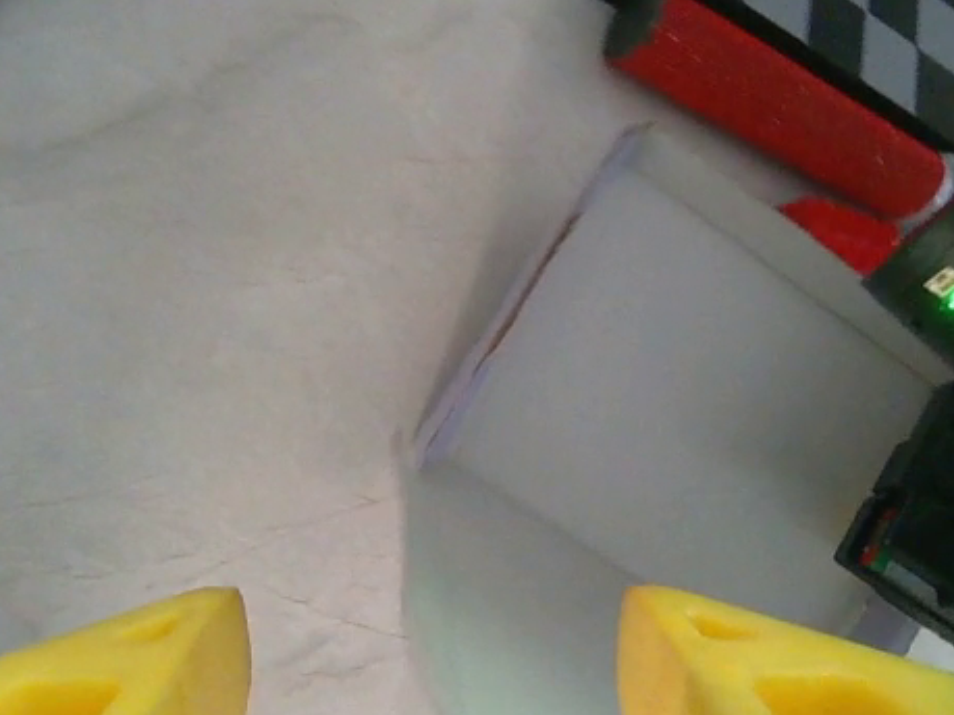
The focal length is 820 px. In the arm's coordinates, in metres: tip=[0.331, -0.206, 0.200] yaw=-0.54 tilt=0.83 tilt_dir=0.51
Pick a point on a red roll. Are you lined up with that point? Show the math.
Red roll: at (772, 88)
Where the gripper would land if lowered straight down: (144, 566)
Error right in the picture ≈ 0.247 m
Error up in the picture ≈ 0.202 m
Picture right, in the arm's axes = (cos(yaw), sin(yaw)) = (cos(-0.54), sin(-0.54)) = (0.858, -0.514)
Picture up, in the arm's axes = (-sin(yaw), cos(yaw)) = (0.514, 0.858)
Move = error right × picture right + error up × picture up = 0.247 × (0.858, -0.514) + 0.202 × (0.514, 0.858) = (0.316, 0.046) m
New position = tip + move = (0.331, -0.206) + (0.316, 0.046) = (0.647, -0.160) m
Length of the move = √(0.316² + 0.046²) = 0.319 m
Lined up (within 0.02 m)? 0.319 ≥ 0.02, so no
